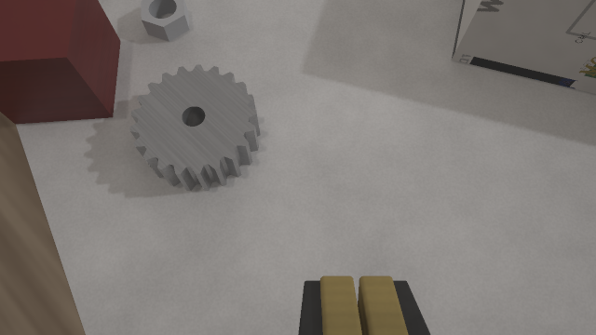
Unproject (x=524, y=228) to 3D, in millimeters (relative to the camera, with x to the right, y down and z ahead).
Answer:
(72, 19, 140)

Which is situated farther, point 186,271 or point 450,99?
point 450,99

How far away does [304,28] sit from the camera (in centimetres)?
17.2

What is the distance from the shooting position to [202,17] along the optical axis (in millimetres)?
175

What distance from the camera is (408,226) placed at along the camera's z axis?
0.14 metres

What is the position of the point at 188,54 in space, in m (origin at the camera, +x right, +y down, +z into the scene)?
(-0.042, -0.043, 0.167)

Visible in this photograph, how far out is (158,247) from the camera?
0.451 feet

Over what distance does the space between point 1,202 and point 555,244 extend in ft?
0.59

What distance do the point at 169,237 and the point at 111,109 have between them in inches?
2.06

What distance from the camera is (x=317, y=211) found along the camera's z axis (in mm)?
142

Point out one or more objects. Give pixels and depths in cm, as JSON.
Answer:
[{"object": "nut", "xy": [167, 25], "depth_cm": 16.2}, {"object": "gear", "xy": [202, 141], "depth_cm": 13.6}, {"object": "cube", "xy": [57, 60], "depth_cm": 12.6}]

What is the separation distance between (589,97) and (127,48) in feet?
0.57

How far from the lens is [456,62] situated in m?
0.17

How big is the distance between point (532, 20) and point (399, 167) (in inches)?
2.45

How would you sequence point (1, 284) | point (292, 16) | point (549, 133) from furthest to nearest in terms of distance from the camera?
point (292, 16) > point (549, 133) > point (1, 284)

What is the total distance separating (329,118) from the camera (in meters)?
0.16

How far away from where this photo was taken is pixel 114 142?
15.2 cm

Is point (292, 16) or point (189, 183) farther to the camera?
point (292, 16)
